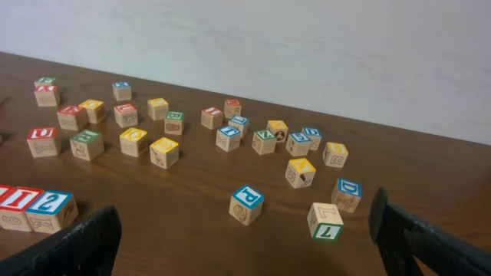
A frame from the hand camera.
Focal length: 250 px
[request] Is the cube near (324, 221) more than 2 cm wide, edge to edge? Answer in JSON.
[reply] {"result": true}
